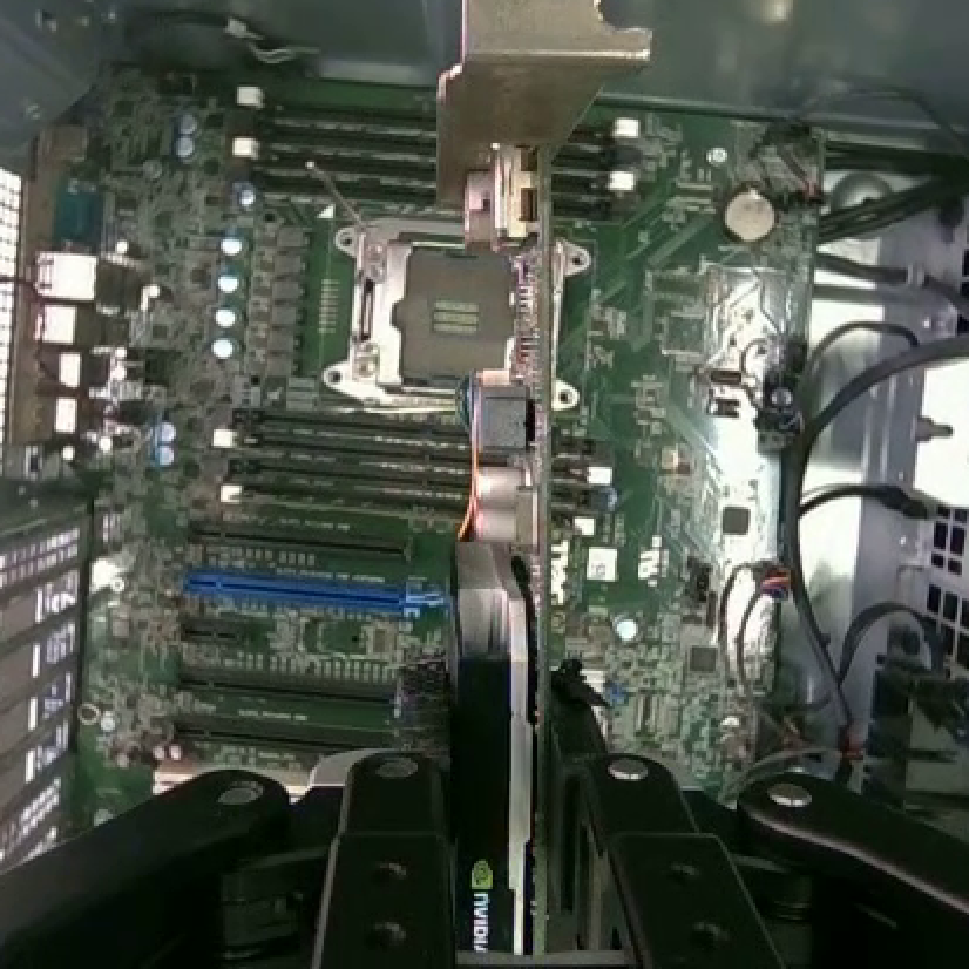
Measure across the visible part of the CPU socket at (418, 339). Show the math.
True size ≈ 7.5 cm
Endpoints: (414, 410), (427, 222)
Size in the image = √((427 − 414)² + (410 − 222)²) = 188 px
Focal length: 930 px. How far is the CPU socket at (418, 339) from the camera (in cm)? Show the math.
Distance = focal length × true size / size in the image = 930 × 7.5 / 188 = 37.1 cm
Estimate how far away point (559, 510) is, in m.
0.367
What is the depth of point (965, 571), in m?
0.355
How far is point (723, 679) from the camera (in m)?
0.377
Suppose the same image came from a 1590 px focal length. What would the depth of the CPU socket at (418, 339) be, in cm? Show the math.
Distance = focal length × true size / size in the image = 1590 × 7.5 / 188 = 63.4 cm
